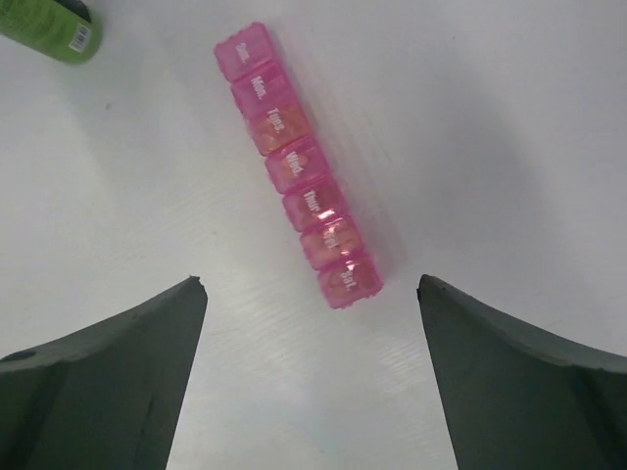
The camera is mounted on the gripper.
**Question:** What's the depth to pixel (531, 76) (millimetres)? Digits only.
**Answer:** 250

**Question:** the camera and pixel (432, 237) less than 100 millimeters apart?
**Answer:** No

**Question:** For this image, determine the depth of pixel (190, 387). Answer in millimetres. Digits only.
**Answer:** 317

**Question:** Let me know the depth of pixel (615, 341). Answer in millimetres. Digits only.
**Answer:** 252

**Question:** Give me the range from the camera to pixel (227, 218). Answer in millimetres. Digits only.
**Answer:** 297

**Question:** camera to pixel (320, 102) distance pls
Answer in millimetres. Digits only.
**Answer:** 278

